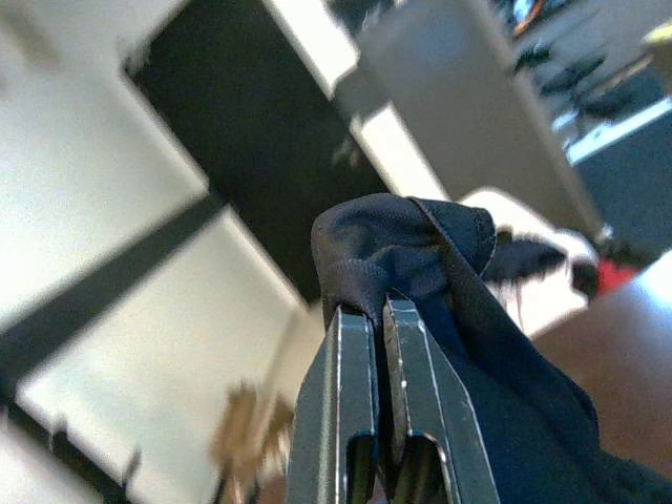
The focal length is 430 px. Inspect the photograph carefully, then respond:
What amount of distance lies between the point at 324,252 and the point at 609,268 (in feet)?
3.493

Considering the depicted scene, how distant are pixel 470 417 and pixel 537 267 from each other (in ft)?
3.257

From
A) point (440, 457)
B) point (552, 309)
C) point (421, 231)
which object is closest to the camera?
point (440, 457)

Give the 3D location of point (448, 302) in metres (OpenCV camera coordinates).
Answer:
(0.034, 0.015, 0.127)

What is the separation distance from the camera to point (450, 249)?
126 millimetres

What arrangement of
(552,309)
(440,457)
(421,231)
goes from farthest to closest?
(552,309) > (421,231) > (440,457)

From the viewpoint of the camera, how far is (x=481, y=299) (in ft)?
0.401

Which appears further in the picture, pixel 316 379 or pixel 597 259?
pixel 597 259

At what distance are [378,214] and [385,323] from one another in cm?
4.7

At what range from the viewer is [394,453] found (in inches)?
2.75

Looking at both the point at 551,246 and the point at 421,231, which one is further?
the point at 551,246

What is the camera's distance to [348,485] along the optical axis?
66 millimetres

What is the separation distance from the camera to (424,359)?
0.256 feet

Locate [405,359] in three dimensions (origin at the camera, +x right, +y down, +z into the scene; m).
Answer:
(0.013, 0.019, 0.078)

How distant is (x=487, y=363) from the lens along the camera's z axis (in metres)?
0.123

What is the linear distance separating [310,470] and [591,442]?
0.094 metres

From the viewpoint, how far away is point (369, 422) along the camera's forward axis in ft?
0.229

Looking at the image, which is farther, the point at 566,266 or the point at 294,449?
the point at 566,266

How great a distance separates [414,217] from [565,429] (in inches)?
2.87

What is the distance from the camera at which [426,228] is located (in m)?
0.130

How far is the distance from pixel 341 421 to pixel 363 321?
0.025 meters

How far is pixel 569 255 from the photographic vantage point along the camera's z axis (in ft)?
3.163

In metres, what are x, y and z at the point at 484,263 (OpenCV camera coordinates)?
(0.051, 0.003, 0.142)
